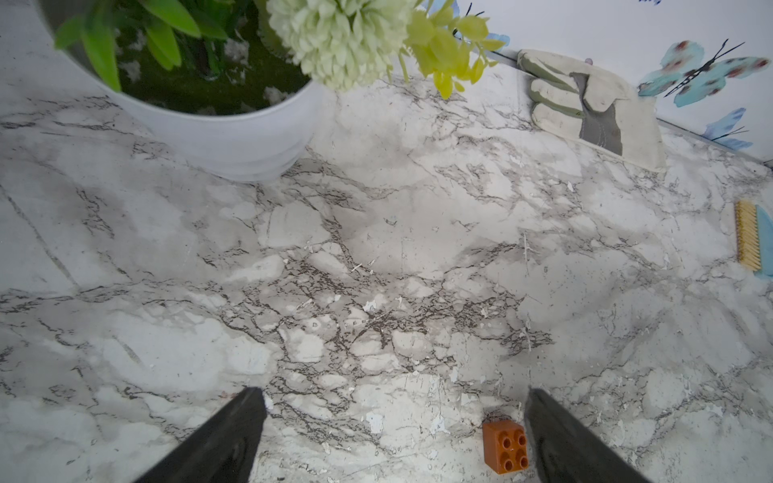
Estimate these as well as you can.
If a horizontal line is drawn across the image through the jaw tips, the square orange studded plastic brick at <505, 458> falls below it.
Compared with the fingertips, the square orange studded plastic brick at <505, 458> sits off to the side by 4 inches right.
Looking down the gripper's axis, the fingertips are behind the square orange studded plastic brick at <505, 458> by 3 inches.
